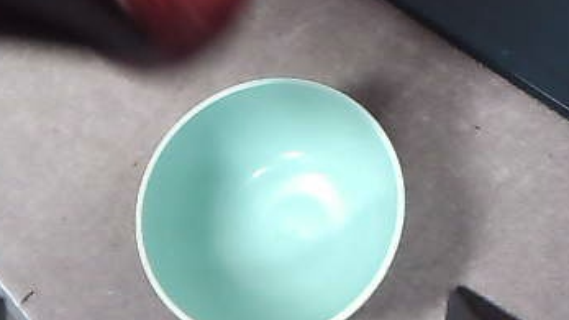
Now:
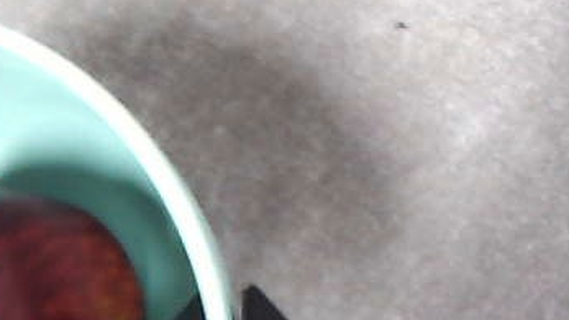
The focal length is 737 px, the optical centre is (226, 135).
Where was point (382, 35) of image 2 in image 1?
[468, 130]
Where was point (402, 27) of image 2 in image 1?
[477, 128]
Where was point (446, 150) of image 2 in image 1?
[491, 180]
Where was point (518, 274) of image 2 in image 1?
[517, 234]
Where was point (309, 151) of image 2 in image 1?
[430, 174]
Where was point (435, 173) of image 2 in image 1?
[485, 189]
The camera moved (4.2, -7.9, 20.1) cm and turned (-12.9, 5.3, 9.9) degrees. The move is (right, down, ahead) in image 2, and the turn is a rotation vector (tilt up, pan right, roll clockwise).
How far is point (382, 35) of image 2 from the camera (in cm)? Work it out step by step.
Same point in image 1: (468, 130)
Lens distortion: small
Without the rotation = (468, 130) rotated by (12.9, -5.3, -9.9) degrees = (382, -73)
Shift in y = -73 - 35 = -108 px
Pixels from centre = -73 - 135 = -208 px
Depth = (focal length * move down - pixels from centre * move ahead) / shift = (737 * (-7.9) - (-208) * 20.1) / (-108) = (-5822.3 - (-4180.8)) / (-108) = -1641.5 / (-108) = 15.2 cm
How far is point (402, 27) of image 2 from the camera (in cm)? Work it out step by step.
Same point in image 1: (477, 128)
Lens distortion: small
Without the rotation = (477, 128) rotated by (12.9, -5.3, -9.9) degrees = (391, -76)
Shift in y = -76 - 27 = -103 px
Pixels from centre = -76 - 135 = -211 px
Depth = (focal length * move down - pixels from centre * move ahead) / shift = (737 * (-7.9) - (-211) * 20.1) / (-103) = (-5822.3 - (-4241.1)) / (-103) = -1581.2 / (-103) = 15.4 cm
